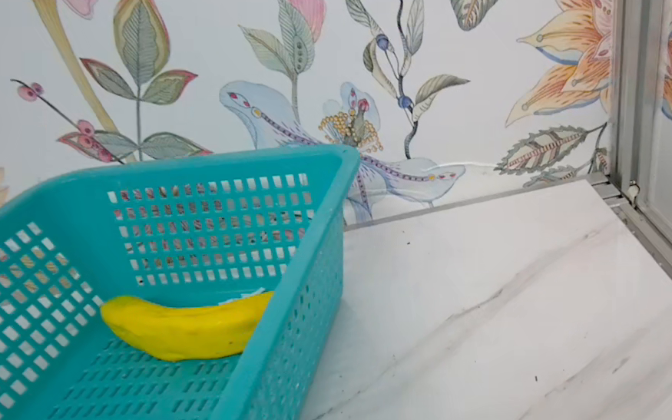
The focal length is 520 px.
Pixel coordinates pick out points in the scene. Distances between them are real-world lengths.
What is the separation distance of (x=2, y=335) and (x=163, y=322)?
100mm

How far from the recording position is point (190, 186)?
0.449m

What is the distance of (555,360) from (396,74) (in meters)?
0.302

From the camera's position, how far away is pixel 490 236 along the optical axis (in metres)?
0.440

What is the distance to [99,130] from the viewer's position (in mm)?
547

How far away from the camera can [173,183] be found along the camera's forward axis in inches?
17.83

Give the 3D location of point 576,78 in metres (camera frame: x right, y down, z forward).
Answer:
(0.242, -0.126, 0.486)

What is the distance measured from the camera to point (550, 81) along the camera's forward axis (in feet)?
1.608

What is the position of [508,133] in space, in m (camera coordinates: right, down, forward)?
(0.181, -0.076, 0.519)

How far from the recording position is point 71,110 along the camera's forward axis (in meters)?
0.539

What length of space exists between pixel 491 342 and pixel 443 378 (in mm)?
43

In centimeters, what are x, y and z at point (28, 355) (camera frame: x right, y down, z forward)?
(-20.2, 9.6, 41.9)

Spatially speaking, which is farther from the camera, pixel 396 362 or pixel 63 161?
pixel 63 161

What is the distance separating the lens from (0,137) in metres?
0.552

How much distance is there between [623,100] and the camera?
472mm

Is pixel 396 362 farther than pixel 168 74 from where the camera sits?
No

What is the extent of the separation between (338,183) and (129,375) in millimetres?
206

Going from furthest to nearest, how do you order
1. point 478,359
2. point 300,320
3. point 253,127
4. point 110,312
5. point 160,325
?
point 253,127 → point 110,312 → point 160,325 → point 478,359 → point 300,320

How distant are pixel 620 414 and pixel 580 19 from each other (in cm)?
35.3

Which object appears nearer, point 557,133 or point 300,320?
point 300,320

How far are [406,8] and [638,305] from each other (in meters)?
0.315

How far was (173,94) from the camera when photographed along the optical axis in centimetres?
52.9

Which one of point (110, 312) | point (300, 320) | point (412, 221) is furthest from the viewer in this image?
point (412, 221)
